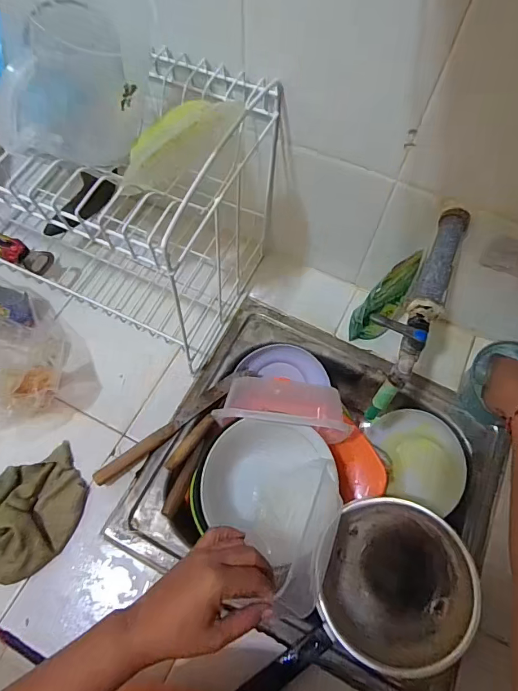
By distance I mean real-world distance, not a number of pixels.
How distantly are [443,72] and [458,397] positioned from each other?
43.2 centimetres

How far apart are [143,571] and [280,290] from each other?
455 mm

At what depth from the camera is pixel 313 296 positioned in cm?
69.2

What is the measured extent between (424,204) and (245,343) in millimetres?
317

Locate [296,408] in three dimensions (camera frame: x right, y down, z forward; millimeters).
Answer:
(57, 95, 632)

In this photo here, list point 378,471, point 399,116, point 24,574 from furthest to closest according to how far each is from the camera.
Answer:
point 378,471 → point 24,574 → point 399,116

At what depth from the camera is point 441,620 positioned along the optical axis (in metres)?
0.499

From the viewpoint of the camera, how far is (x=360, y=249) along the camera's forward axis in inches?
24.28

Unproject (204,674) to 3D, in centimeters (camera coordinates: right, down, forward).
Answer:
(-6.3, 37.6, 47.5)

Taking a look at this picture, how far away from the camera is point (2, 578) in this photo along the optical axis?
0.499 meters

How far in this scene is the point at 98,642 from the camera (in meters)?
0.338

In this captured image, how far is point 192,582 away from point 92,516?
0.232 meters

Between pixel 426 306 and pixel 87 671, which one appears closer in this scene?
pixel 87 671

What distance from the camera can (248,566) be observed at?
0.390 metres

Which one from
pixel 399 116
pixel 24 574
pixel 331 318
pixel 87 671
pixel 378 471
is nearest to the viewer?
pixel 87 671

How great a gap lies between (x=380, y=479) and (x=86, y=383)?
45.6 cm

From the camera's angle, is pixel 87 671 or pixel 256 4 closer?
pixel 87 671

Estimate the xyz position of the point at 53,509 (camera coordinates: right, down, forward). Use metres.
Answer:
(-0.260, 0.207, 0.525)

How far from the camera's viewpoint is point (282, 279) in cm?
71.5

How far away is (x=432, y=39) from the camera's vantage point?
14.07 inches

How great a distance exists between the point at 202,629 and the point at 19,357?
445 millimetres

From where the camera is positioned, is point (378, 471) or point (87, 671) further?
point (378, 471)

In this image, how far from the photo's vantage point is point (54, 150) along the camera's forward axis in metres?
0.428
